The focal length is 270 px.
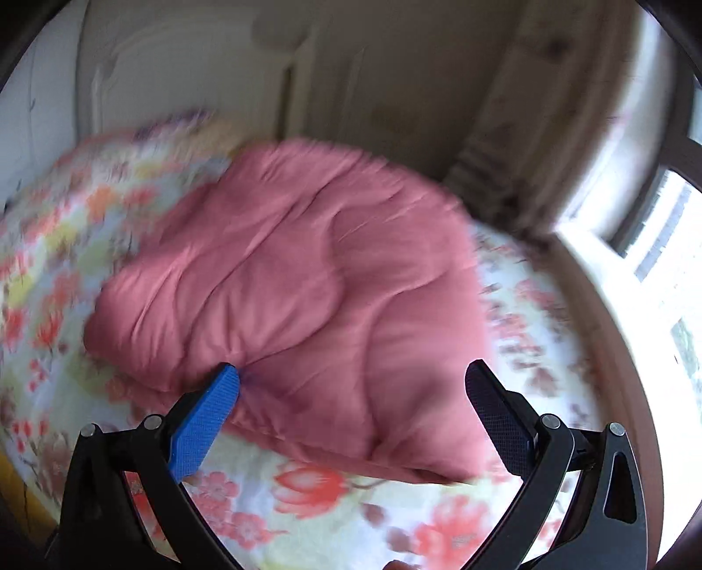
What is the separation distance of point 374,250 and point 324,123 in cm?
104.5

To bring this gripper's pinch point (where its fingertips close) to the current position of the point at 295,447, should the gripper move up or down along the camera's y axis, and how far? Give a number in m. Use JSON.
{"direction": "down", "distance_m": 0.055}

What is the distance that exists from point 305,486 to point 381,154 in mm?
1139

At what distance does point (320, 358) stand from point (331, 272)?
0.05 meters

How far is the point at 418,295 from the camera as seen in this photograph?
0.484 feet

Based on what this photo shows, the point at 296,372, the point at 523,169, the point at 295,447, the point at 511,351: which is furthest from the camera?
the point at 523,169

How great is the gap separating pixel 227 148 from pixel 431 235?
95.1 centimetres

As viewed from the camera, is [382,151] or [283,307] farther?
[382,151]

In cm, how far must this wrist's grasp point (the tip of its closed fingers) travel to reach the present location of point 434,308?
5.3

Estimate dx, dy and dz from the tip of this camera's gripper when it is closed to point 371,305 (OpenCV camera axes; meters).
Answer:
(0.008, -0.028, 0.006)

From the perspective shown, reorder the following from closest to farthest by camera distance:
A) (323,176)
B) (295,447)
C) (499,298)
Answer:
1. (295,447)
2. (323,176)
3. (499,298)

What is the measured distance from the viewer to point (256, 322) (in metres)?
0.12

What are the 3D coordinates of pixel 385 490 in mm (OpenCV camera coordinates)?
(23, 148, 154)

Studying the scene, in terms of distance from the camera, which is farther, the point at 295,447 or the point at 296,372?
the point at 295,447

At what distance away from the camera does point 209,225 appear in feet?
0.47

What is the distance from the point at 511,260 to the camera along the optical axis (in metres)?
0.41

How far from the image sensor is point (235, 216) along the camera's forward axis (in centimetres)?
15.4

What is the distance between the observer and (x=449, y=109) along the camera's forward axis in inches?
33.31

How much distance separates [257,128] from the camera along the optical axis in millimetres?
966

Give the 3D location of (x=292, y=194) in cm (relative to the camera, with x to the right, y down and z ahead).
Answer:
(-4.4, -6.7, 18.1)

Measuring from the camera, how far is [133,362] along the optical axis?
0.10 metres

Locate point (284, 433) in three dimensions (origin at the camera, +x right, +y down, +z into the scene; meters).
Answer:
(-0.032, 0.067, 0.108)

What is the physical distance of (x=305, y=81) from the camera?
81.3cm

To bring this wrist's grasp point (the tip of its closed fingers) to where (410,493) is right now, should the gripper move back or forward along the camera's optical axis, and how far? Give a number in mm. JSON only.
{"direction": "forward", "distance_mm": 25}

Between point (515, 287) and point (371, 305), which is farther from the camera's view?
point (515, 287)

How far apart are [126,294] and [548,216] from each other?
0.62 meters

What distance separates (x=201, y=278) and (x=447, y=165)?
1.14 metres
